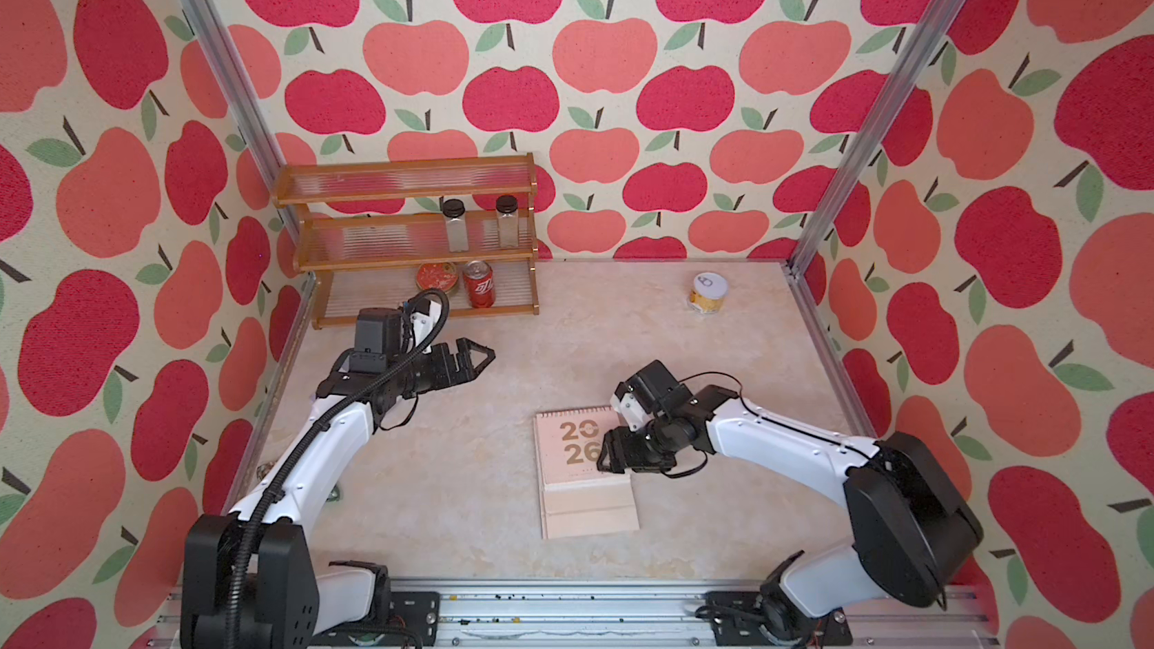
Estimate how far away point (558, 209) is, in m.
1.159
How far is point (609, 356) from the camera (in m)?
1.060
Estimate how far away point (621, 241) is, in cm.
123.2
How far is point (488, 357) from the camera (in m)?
0.798
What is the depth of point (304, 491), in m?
0.466
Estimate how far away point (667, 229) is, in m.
1.199
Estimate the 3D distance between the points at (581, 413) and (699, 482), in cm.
23.8
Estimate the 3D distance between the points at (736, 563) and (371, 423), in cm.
62.6
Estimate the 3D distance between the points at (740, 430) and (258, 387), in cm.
90.5
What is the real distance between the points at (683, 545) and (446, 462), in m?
0.427
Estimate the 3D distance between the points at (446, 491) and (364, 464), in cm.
15.7
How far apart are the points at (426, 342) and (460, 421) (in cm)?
36.4
